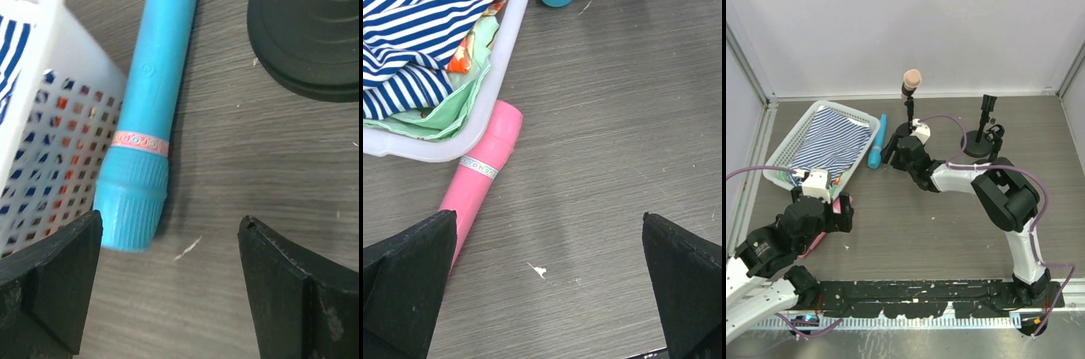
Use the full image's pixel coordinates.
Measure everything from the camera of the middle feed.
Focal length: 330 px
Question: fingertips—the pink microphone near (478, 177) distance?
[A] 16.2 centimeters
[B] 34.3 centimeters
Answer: A

